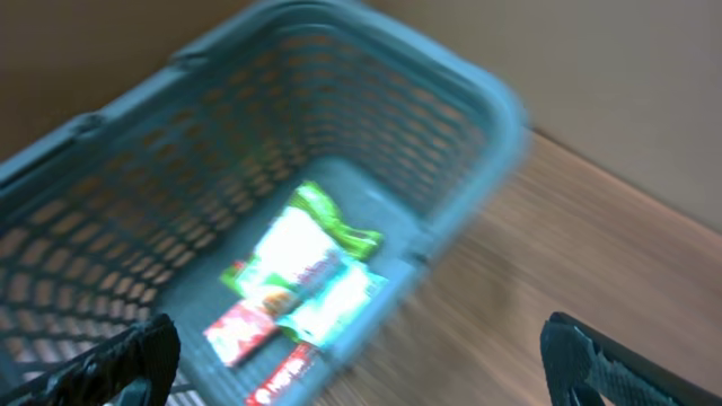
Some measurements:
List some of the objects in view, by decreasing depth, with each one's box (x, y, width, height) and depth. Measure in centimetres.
- green snack packet: [289, 180, 93, 81], 51.9 cm
- green snack packet: [221, 206, 130, 112], 45.3 cm
- red packet: [204, 300, 74, 67], 44.1 cm
- green snack packet: [276, 261, 111, 89], 43.4 cm
- blue plastic basket: [0, 0, 527, 405], 39.0 cm

